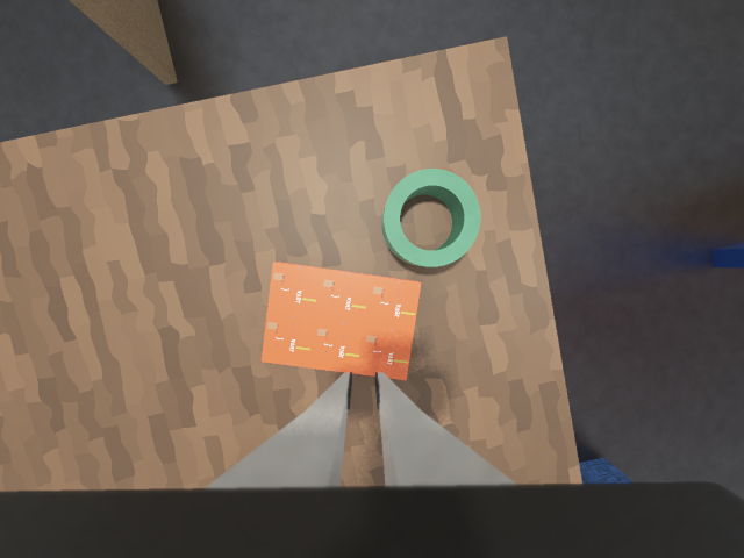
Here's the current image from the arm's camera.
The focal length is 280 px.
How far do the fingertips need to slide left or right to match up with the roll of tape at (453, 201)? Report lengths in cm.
Close to 11.1 centimeters to the right.
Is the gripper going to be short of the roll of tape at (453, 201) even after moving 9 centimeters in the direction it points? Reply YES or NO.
YES
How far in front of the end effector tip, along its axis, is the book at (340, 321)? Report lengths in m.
Roughly 0.231 meters ahead of the tips.
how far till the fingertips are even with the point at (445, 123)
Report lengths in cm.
I'd say 24.9 centimeters.
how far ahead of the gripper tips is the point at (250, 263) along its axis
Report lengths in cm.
25.2 centimeters more.
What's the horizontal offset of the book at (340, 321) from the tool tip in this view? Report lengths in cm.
Close to 3.1 centimeters to the left.
